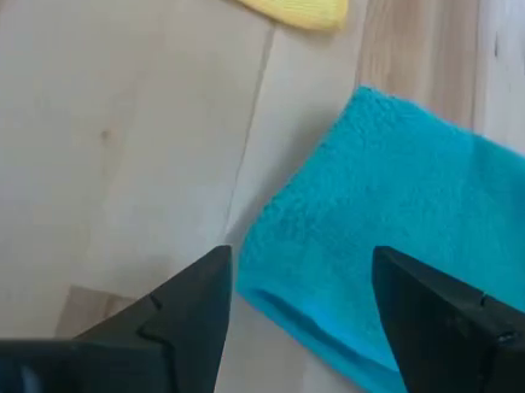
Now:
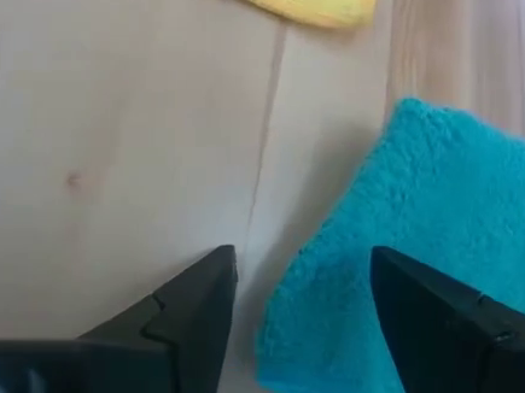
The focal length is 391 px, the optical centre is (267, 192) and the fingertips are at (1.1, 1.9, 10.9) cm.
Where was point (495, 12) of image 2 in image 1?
[456, 25]
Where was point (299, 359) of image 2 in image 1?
[267, 270]
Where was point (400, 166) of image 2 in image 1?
[352, 139]
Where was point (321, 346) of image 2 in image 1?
[285, 264]
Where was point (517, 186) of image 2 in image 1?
[452, 163]
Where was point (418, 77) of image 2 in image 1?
[382, 74]
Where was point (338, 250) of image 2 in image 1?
[302, 198]
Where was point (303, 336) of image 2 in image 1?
[272, 256]
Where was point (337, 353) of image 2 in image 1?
[297, 271]
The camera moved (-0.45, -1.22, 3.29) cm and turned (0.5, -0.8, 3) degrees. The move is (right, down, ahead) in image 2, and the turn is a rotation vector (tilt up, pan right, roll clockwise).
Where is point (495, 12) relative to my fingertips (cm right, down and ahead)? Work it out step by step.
Same point in image 1: (456, 25)
Lens distortion: small
With the camera's turn undone = (456, 25) rotated by (-0.5, 0.8, -3) degrees = (453, 18)
Parallax in x = 453 - 495 = -42 px
Pixels from centre = 453 - 267 = 186 px
Depth = (focal length · move right - pixels from centre · move ahead) / parallax = (391 · (-0.45) - 186 · 3.29) / (-42) = (-175.95 - 611.94) / (-42) = -787.89 / (-42) = 18.8 cm
Right of the camera ≈ 11.1 cm
Down from the camera ≈ -8.8 cm
From the fingertips = (right, down, depth) - fingertips = (11.1, -8.8, 18.8) - (1.1, 1.9, 10.9) = (10.0, -10.7, 7.9) cm
Between the fingers? no
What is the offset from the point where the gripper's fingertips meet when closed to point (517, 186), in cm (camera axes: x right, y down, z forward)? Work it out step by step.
Same point in image 1: (452, 163)
Lens distortion: small
With the camera's turn undone = (452, 163) rotated by (-0.5, 0.8, -3) degrees = (457, 156)
Parallax in x = 457 - 517 = -60 px
Pixels from centre = 457 - 267 = 190 px
Depth = (focal length · move right - pixels from centre · move ahead) / parallax = (391 · (-0.45) - 190 · 3.29) / (-60) = (-175.95 - 625.1) / (-60) = -801.05 / (-60) = 13.4 cm
Right of the camera = (x - centre x) · depth / focal length = (517 - 267) · 13.4 / 391 = 8.6 cm
Down from the camera = (y - centre y) · depth / focal length = (186 - 192) · 13.4 / 391 = -0.2 cm
From the fingertips = (right, down, depth) - fingertips = (8.6, -0.2, 13.4) - (1.1, 1.9, 10.9) = (7.5, -2.1, 2.5) cm
Between the fingers? no
